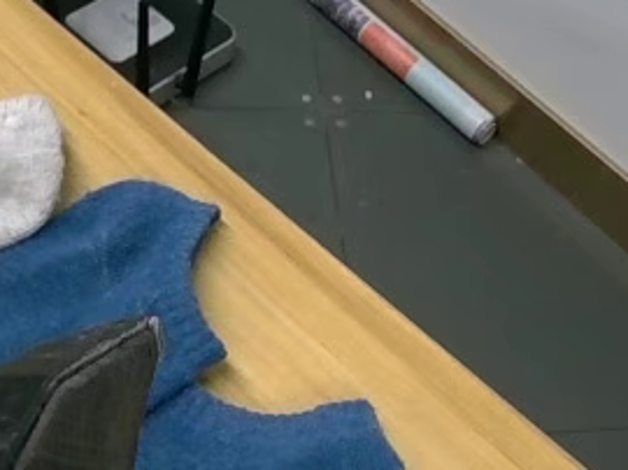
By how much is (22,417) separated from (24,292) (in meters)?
0.261

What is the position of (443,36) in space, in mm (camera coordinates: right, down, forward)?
(180, -276, 1248)

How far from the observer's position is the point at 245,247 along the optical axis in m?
0.345

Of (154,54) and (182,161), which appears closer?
(182,161)

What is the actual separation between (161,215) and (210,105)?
0.893m

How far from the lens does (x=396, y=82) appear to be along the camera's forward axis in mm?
1304

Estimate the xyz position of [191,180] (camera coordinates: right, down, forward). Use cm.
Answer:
(-4.8, -2.2, 36.5)

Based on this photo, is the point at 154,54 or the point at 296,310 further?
the point at 154,54

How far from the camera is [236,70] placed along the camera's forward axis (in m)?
1.260

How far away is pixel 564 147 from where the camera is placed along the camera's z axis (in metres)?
1.195

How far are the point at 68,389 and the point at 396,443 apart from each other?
9.35 inches

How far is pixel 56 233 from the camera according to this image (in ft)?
1.116

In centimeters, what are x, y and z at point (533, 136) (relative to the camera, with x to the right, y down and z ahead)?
(30.2, -13.6, 122.4)

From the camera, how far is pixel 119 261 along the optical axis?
0.335 meters

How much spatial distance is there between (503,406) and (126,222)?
153 millimetres

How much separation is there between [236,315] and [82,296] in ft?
0.177

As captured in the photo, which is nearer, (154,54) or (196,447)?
(196,447)

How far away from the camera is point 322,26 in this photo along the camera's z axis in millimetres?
1334

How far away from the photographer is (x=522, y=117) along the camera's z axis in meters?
1.220

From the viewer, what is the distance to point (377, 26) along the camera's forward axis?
4.193 ft

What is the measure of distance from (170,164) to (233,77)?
90.7 cm
